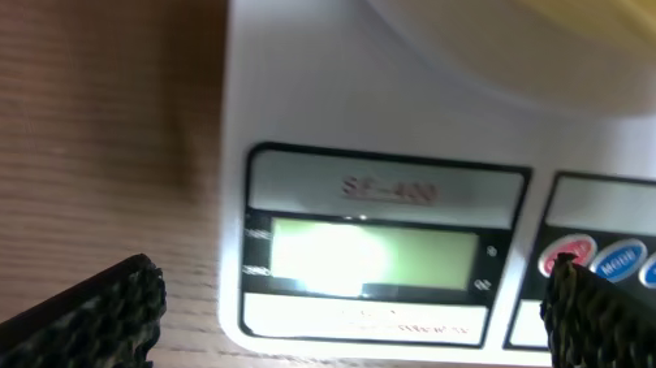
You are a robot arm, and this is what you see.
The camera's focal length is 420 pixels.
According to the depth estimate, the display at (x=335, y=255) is 10.6 centimetres from the camera.
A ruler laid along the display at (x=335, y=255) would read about 5.1 centimetres.
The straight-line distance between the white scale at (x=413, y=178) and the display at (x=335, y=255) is 2.8 centimetres.
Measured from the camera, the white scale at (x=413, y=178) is 10.0 centimetres away.
